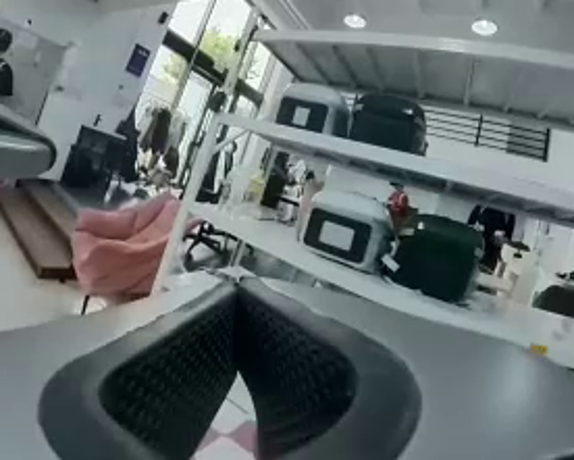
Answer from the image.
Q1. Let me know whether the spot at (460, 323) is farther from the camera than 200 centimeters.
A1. no

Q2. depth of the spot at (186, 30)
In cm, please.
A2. 432

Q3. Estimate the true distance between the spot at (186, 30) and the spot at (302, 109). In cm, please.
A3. 445

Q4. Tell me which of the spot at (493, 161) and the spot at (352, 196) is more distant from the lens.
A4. spot at (493, 161)

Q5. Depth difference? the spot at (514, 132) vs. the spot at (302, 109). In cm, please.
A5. 389

